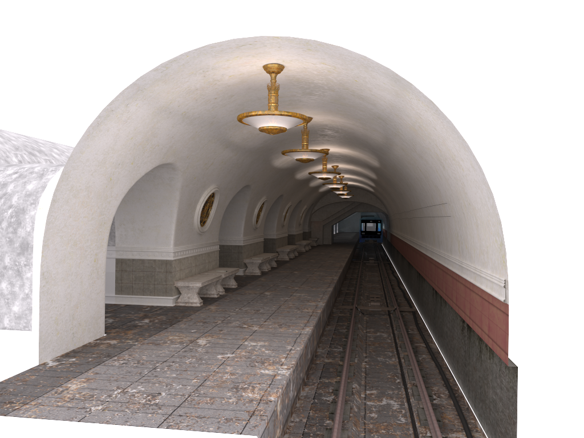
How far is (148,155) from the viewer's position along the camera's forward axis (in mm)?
8172

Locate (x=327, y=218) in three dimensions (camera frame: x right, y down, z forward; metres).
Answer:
(2.47, -0.06, 35.66)

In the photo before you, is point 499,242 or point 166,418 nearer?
point 166,418

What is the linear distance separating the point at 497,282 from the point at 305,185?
60.1ft

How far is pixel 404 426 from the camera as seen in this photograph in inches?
291

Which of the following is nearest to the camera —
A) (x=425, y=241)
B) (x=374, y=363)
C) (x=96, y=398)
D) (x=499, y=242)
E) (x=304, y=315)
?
(x=96, y=398)

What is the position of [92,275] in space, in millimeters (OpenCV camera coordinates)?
(-2985, 839, 7552)

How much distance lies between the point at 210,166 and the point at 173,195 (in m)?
1.15

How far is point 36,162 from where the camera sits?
1130cm

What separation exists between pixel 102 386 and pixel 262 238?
14.2 meters

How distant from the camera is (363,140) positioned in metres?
12.2

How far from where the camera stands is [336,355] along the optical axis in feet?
35.4

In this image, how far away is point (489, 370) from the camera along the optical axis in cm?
679

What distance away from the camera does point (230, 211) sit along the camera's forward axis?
54.2 feet

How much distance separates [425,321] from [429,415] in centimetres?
719

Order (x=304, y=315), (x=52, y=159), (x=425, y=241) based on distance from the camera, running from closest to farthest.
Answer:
(x=304, y=315) → (x=52, y=159) → (x=425, y=241)

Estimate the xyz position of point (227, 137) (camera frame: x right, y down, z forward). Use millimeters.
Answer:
(-1308, -1668, 10307)

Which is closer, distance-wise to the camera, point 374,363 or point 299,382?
point 299,382

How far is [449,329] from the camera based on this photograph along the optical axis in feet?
33.2

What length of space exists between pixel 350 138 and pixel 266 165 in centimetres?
315

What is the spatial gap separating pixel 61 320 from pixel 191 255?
197 inches

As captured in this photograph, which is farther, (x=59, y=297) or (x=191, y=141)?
(x=191, y=141)

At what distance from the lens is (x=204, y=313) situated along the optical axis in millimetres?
9880
